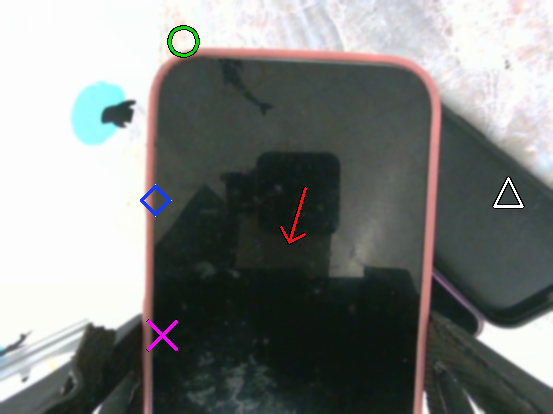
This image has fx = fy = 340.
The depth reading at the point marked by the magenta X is 8 cm.
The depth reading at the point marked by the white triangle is 17 cm.
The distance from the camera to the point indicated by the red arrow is 8 cm.
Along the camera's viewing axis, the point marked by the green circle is 30 cm out.
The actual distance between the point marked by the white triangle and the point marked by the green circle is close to 28 cm.
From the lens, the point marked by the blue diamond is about 8 cm away.
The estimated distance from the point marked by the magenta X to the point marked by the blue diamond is 3 cm.
